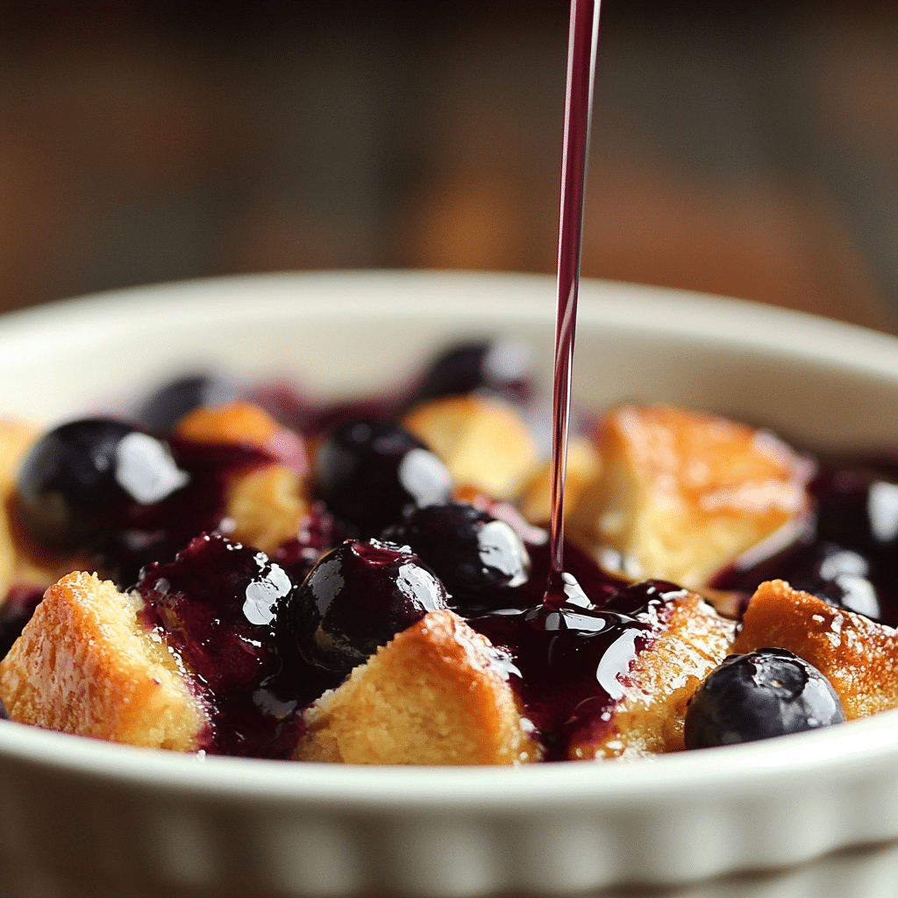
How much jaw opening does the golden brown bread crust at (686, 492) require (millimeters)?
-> 24 mm
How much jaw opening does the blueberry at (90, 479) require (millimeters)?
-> 15 mm
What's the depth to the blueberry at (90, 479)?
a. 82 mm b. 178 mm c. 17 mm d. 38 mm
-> b. 178 mm
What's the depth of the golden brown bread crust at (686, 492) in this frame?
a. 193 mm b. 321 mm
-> a. 193 mm
